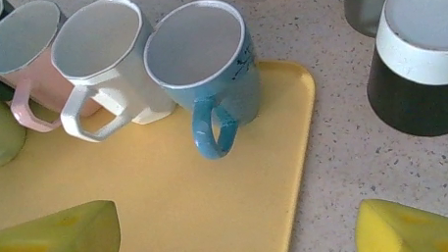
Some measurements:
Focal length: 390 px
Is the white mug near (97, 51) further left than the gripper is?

Yes

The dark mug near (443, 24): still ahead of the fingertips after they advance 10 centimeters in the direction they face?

Yes

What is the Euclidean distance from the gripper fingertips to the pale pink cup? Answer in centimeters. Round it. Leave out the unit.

34

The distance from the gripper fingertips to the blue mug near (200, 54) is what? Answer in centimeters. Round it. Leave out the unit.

25

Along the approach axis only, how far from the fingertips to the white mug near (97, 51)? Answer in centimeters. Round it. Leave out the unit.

25

